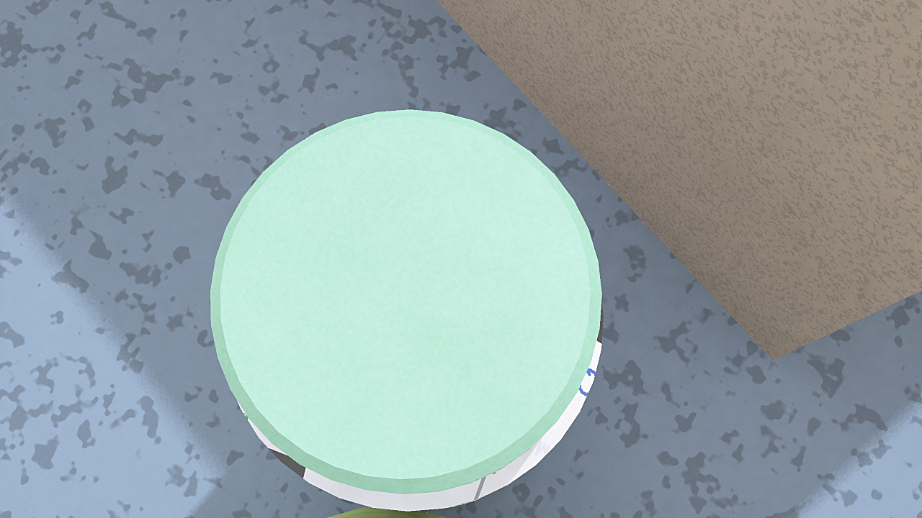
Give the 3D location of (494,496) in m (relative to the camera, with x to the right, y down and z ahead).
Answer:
(0.010, 0.069, 0.292)

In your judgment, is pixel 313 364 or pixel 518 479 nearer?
pixel 313 364

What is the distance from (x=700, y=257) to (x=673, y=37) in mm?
93

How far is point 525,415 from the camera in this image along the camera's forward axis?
149mm

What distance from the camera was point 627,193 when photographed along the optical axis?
1.000 ft

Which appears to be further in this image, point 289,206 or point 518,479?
point 518,479

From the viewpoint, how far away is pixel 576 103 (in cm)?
28.9

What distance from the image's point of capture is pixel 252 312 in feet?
0.50

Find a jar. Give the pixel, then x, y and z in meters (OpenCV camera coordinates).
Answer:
[408,309], at (-0.008, 0.008, 0.152)

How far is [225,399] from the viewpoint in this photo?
299mm

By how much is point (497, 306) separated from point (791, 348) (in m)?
0.16

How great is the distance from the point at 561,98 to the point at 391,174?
0.15 meters

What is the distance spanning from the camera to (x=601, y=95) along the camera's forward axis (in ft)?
0.88

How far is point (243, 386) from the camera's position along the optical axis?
0.15 metres

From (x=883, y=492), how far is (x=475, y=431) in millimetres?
192

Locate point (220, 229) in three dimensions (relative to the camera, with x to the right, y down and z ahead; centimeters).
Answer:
(-7.4, -0.9, 31.1)

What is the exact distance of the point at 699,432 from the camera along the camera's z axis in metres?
0.30

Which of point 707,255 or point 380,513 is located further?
point 707,255
